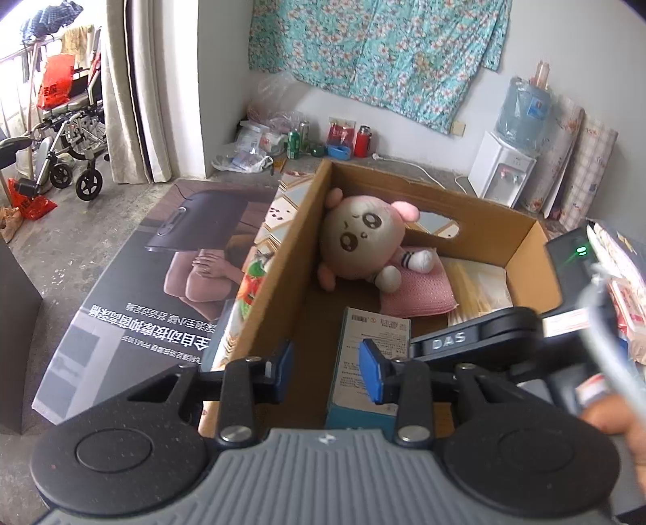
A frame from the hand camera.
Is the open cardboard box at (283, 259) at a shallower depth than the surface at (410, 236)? Yes
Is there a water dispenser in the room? Yes, there is a white water dispenser with a blue bottle on top.
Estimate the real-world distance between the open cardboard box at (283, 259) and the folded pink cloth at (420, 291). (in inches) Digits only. 6.9
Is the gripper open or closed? It is open.
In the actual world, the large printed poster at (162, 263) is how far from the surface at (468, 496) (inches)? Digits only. 18.9
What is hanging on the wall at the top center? It is a teal floral-patterned cloth.
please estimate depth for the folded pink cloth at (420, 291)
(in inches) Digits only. 13.0
